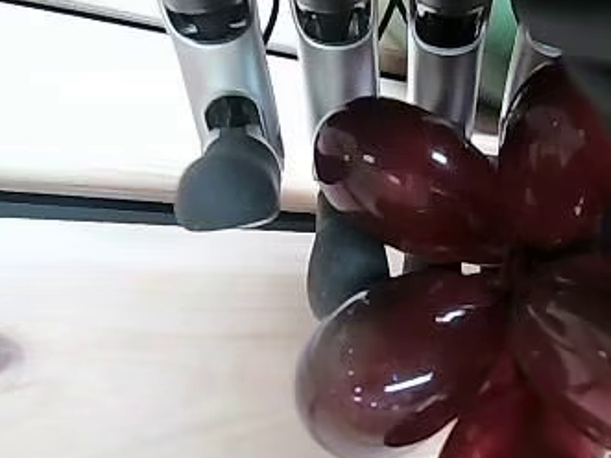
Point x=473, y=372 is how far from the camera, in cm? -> 7.6
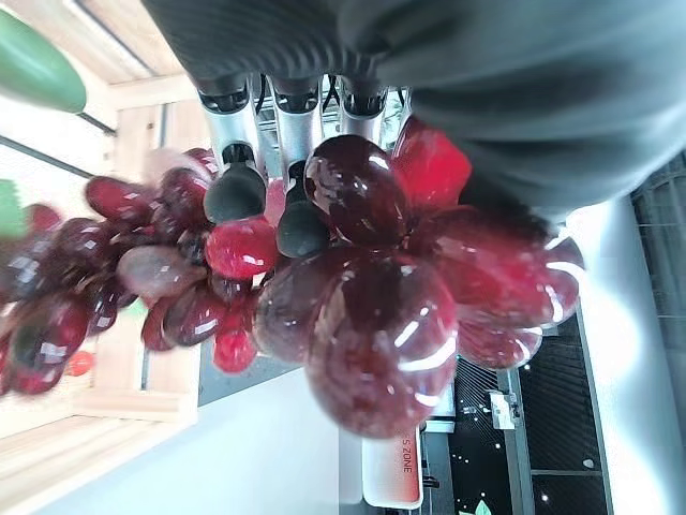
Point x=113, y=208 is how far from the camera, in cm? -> 11.7
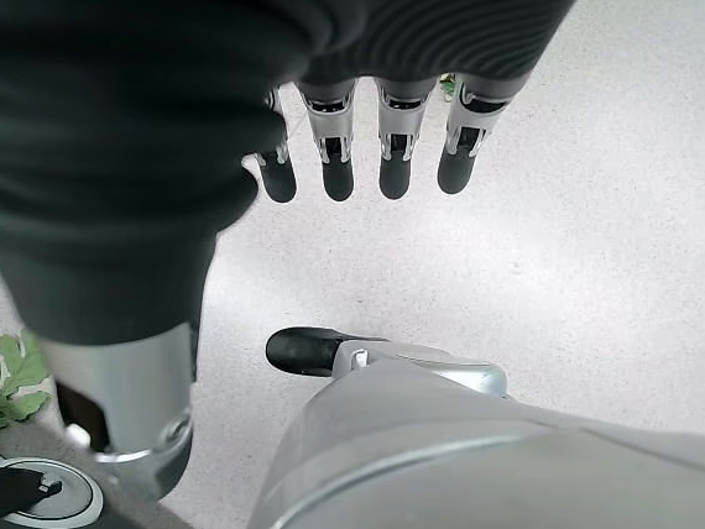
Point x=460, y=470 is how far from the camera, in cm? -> 10.2
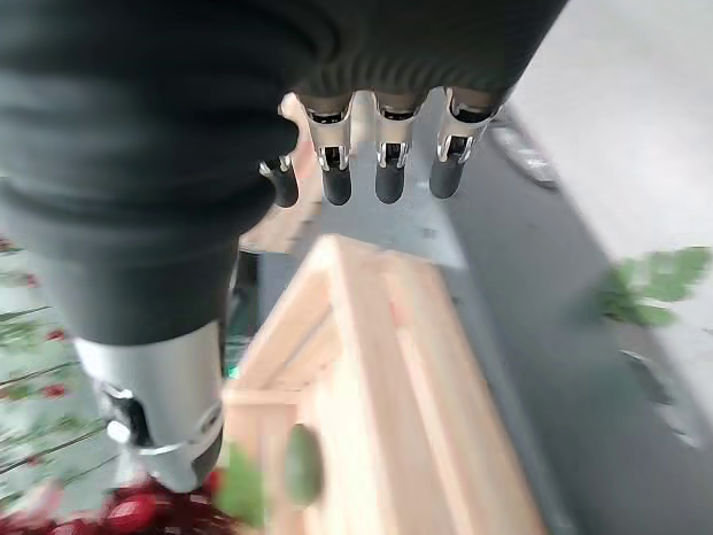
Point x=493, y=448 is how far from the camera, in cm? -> 29.9
